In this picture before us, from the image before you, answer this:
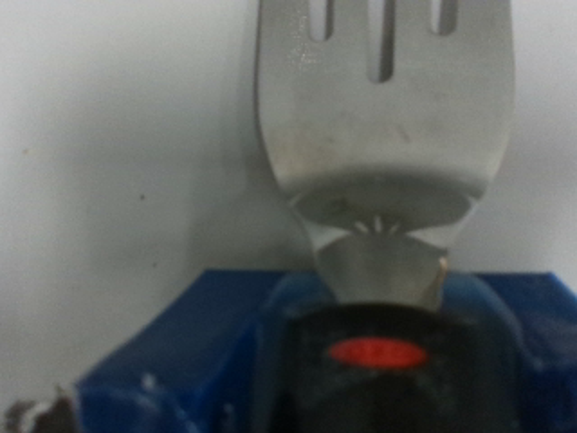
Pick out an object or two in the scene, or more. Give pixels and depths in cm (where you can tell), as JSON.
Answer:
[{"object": "metal spatula", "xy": [383, 109], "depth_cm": 8.8}, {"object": "blue holder", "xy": [181, 352]}]

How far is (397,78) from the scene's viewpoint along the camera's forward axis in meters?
0.09

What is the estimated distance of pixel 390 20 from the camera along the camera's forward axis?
91mm

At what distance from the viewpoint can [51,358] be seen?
96 mm

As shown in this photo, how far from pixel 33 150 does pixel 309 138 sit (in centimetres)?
5.3

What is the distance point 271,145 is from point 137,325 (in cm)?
3.9

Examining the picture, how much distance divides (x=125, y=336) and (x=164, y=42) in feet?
0.18

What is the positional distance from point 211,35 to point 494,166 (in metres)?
0.06

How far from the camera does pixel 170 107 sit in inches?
4.00

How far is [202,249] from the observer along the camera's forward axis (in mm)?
97

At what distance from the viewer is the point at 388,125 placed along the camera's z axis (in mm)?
87

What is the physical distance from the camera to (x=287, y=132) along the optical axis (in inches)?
3.45

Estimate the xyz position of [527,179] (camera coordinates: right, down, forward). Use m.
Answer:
(0.038, -0.006, 0.093)

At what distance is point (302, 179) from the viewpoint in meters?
0.09

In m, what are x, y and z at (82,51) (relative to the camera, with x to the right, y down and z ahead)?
(-0.041, -0.031, 0.105)
